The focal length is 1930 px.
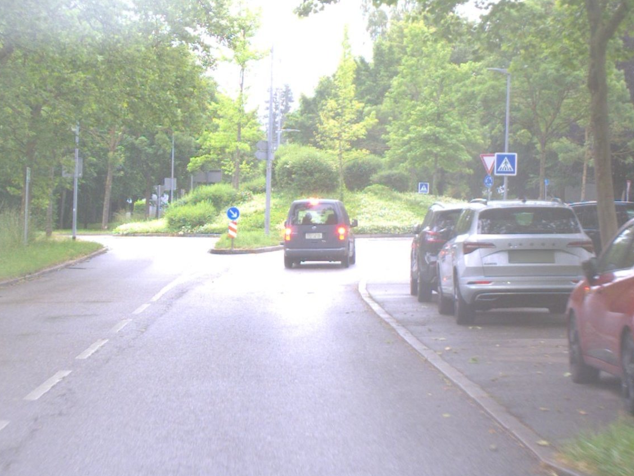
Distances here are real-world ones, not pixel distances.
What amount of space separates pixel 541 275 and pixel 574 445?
12.9m

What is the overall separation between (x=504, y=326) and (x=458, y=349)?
166 inches

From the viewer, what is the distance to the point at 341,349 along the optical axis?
2047 centimetres

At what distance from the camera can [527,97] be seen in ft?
242

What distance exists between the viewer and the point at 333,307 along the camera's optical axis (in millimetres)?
28802

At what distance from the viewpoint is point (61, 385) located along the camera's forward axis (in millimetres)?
16737

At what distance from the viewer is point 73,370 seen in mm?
17932

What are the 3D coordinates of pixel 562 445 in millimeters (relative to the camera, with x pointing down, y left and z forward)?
(1274, -1521, 12038)

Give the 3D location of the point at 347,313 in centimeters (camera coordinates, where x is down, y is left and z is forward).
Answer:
(106, -42, 2726)

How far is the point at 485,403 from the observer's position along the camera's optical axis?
49.4ft

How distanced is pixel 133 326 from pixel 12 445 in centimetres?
1239

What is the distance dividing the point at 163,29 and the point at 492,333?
103 feet

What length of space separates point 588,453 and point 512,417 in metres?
2.65

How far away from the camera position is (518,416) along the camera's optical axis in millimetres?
13651

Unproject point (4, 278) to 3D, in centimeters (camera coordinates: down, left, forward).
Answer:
(79, 610, 3748)

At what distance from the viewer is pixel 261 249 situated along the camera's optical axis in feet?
201

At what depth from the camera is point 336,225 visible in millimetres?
50954

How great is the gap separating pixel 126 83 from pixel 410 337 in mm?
32745
